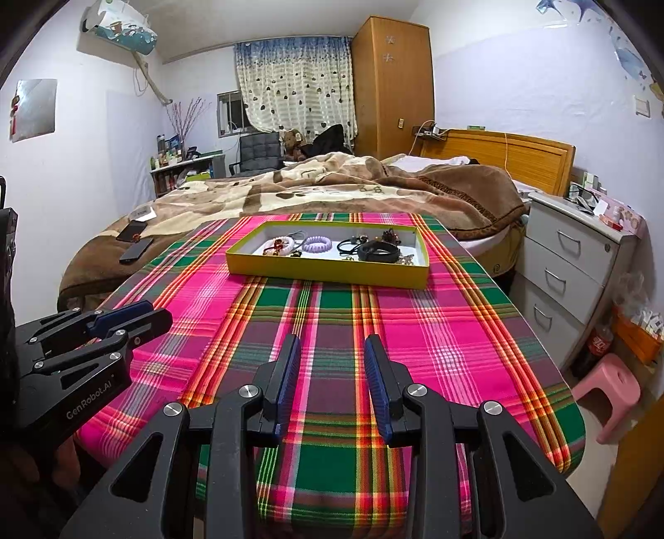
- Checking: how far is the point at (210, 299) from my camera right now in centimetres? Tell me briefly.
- 30.5 cm.
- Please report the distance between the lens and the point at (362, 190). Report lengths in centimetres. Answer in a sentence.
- The point at (362, 190) sits about 111.1 cm away.
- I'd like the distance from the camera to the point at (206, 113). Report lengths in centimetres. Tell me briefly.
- Roughly 218.5 cm from the viewpoint.
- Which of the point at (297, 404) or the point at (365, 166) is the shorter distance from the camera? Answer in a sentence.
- The point at (297, 404) is closer.
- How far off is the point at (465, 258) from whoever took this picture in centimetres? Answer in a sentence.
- It's about 38.4 cm away.
